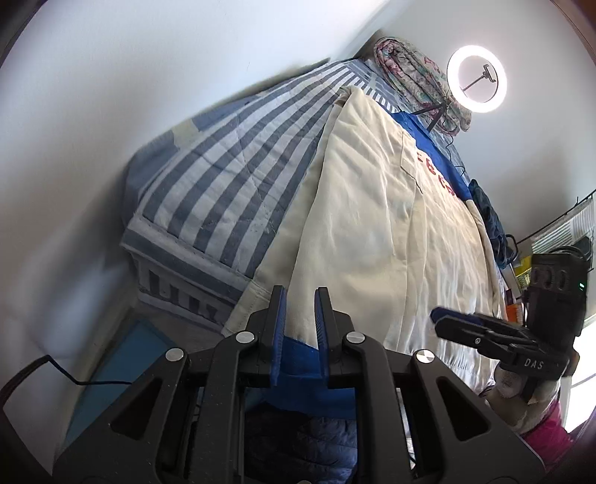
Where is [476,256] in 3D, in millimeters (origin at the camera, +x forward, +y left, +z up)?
(452, -447, -51)

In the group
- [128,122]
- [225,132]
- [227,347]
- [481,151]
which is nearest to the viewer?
[227,347]

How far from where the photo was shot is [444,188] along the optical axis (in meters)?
0.523

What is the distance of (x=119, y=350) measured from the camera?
0.881ft

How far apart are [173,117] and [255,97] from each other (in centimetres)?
14.0

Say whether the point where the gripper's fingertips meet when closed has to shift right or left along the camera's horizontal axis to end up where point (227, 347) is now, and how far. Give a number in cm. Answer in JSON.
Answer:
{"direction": "left", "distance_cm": 2.5}

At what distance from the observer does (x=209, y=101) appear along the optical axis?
8.20 inches

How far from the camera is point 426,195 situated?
16.01 inches

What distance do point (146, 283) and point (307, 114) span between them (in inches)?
11.61

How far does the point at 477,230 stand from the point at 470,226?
34 millimetres

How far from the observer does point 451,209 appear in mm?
481

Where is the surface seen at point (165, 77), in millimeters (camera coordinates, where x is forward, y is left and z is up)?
(119, 101, 119)

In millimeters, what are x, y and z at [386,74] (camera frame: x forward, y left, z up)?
(1027, -506, 949)

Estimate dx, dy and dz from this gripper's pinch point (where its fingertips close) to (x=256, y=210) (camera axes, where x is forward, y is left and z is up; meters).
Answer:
(0.057, 0.035, 0.056)

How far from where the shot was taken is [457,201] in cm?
55.5

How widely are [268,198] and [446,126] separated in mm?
1487

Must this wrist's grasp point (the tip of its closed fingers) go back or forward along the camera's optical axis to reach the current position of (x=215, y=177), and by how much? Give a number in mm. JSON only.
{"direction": "forward", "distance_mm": 43}

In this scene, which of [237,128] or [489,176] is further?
[489,176]

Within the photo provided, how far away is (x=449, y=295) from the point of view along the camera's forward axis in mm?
306

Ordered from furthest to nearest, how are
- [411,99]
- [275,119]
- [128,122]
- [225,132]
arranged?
[411,99]
[275,119]
[225,132]
[128,122]

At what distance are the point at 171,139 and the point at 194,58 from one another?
0.080 m

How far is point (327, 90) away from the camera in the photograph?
1.264 feet

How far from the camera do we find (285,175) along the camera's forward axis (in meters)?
0.223

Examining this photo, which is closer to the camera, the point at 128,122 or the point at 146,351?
the point at 128,122

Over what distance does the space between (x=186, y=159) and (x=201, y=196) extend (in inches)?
1.43

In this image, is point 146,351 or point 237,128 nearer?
point 237,128

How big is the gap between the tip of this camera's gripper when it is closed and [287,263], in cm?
5.0
